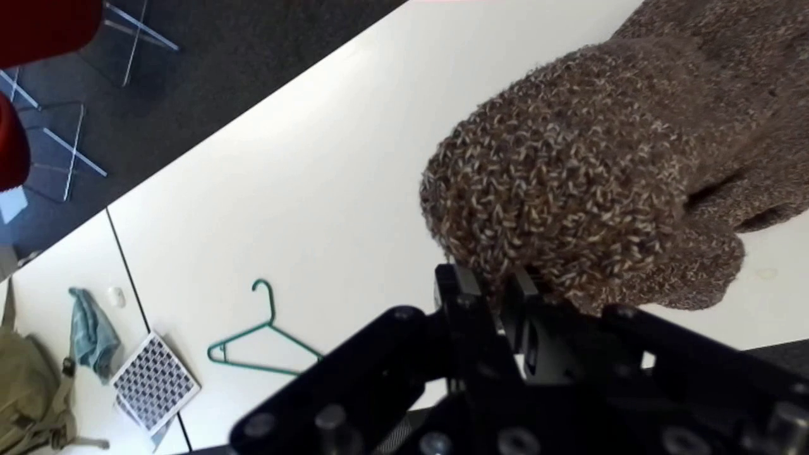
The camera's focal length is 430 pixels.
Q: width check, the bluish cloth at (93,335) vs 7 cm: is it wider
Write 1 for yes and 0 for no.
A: 1
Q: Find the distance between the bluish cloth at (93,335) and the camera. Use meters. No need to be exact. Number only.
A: 1.28
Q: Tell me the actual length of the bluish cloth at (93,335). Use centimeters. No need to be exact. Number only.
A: 23
